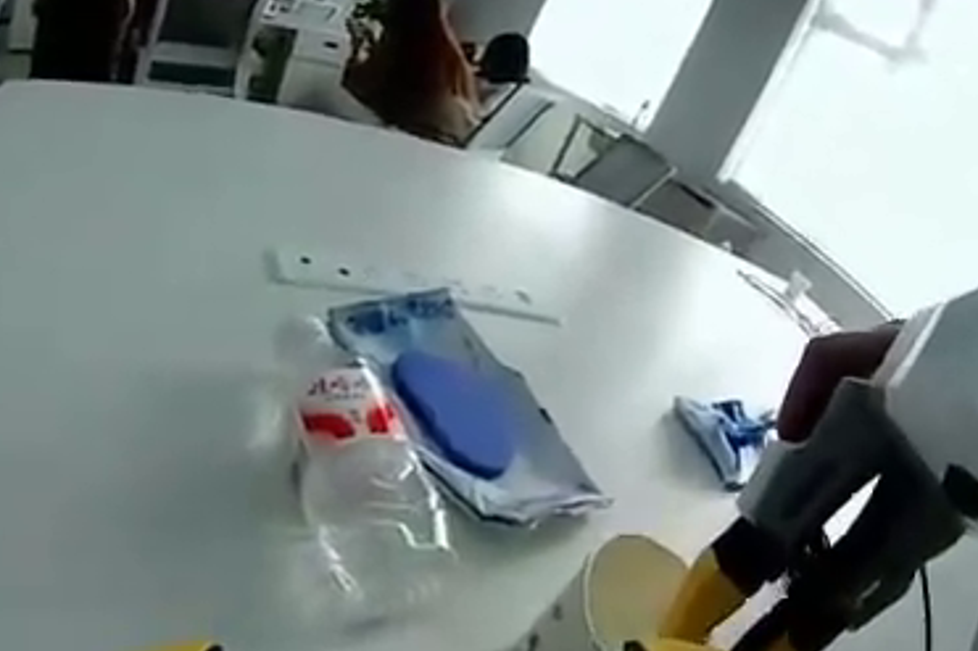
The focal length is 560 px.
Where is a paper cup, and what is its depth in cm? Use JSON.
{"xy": [615, 604], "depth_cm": 21.3}
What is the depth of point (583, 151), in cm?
292.1
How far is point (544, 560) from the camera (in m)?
0.309
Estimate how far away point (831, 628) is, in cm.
16.2
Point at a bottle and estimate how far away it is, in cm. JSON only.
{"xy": [375, 554], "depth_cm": 23.8}
